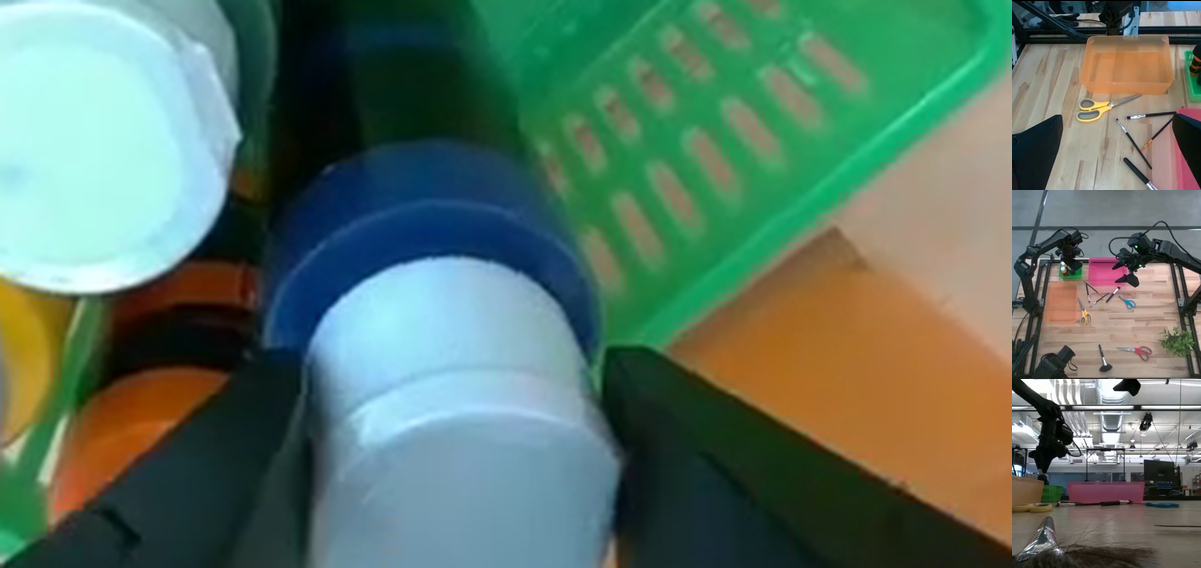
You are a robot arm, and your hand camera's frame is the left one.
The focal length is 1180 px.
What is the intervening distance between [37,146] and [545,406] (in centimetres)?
4.6

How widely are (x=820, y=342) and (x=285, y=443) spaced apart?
0.153 m

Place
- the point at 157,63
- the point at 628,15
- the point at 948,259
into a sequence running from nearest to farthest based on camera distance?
the point at 157,63 → the point at 628,15 → the point at 948,259

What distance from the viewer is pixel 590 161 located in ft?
0.635

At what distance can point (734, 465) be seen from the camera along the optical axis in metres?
0.084

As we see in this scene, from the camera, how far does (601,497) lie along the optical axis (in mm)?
97

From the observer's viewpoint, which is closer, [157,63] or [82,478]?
[157,63]

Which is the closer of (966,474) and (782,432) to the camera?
(782,432)

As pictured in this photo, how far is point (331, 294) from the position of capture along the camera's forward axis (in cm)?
10.9

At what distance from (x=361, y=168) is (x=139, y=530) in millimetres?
54

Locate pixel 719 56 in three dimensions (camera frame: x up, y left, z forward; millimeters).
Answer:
(36, -33, 187)

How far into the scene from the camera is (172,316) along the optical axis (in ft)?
0.513

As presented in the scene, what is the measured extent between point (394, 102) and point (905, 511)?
7.0 cm

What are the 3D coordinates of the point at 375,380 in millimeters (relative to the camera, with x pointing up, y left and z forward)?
(-8, 11, 96)

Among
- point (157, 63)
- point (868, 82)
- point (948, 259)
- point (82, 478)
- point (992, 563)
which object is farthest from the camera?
point (948, 259)

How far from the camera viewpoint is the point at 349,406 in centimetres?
9.5

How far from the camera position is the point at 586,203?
0.189 m

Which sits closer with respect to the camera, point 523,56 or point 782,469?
point 782,469

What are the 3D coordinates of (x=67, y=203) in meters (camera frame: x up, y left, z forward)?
(0.007, 0.037, 0.096)

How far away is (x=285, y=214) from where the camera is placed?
0.118 meters

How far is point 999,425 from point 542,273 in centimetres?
10.0

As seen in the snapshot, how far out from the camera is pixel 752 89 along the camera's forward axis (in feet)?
0.583

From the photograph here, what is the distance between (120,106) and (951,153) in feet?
0.571
